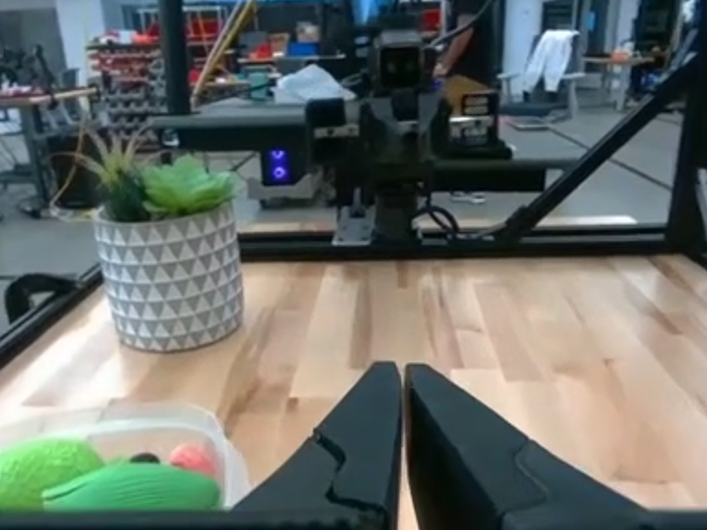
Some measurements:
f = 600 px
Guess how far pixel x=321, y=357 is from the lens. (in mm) 542
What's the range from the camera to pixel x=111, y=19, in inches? 183.1
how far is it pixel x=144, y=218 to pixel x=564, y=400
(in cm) 39.7
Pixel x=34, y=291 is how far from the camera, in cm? 66.3
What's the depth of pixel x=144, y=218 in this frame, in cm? 55.1
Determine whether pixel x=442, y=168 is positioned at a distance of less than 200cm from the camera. yes
